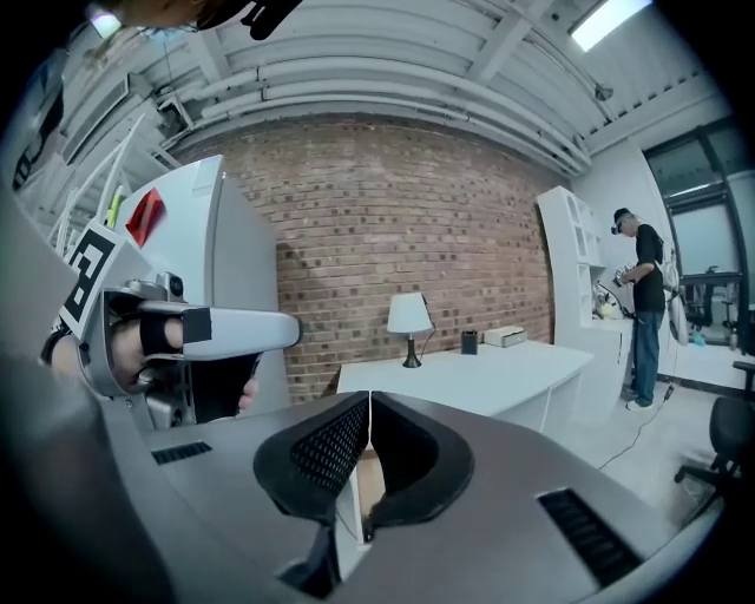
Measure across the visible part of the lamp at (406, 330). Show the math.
True size ≈ 17.3 cm
Endpoints: (388, 330), (427, 330)
Size in the image = 427 - 388 = 39 px
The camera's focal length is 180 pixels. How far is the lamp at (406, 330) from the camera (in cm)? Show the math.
Depth = focal length · true size / size in the image = 180 · 17.3 / 39 = 79.8 cm
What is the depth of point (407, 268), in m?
1.001
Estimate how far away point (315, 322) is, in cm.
92.2
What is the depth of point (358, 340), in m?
0.957
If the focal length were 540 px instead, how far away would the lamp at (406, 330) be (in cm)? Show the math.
Depth = focal length · true size / size in the image = 540 · 17.3 / 39 = 239.5 cm
